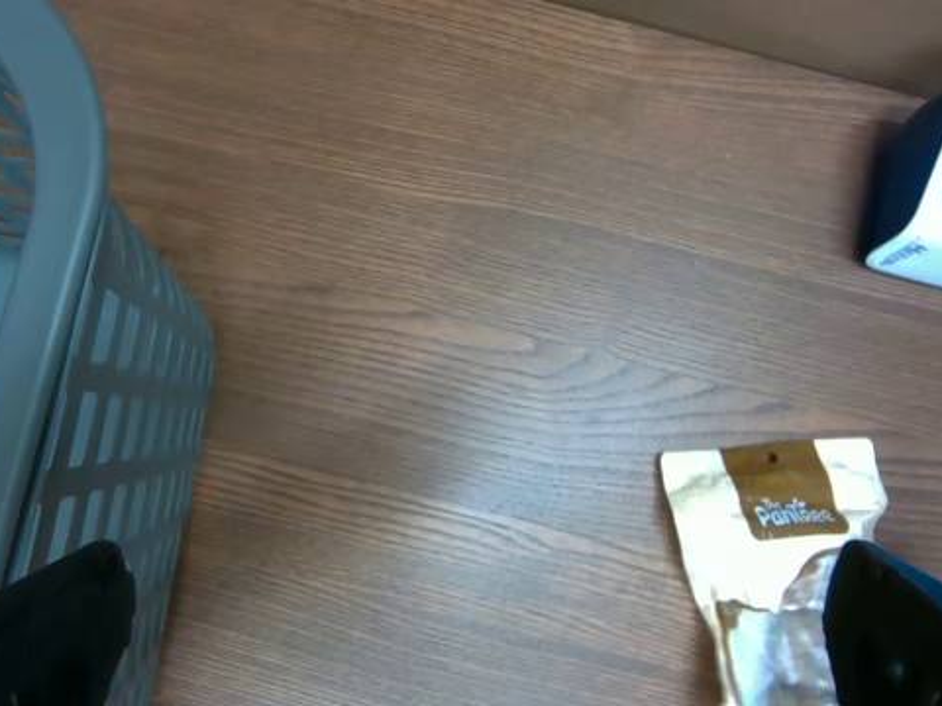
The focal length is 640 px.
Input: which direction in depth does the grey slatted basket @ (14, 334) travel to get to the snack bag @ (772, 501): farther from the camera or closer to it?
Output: farther
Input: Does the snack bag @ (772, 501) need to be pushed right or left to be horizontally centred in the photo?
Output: left
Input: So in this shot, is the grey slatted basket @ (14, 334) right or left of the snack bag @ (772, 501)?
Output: left
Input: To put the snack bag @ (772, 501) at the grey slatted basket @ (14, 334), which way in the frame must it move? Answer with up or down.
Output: up
